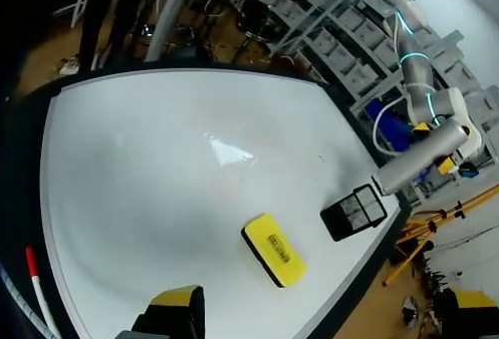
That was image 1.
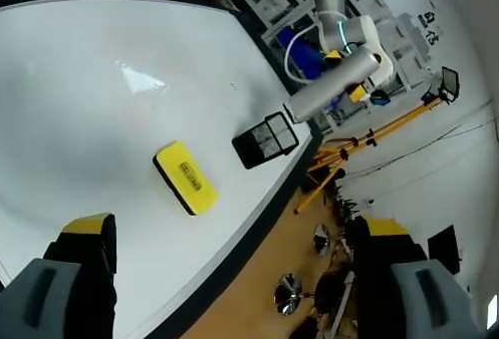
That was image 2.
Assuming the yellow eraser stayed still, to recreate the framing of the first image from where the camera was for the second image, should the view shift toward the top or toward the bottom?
toward the top
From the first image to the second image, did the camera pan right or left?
right
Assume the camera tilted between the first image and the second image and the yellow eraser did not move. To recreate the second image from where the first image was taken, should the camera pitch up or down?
down
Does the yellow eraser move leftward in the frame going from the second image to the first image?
no
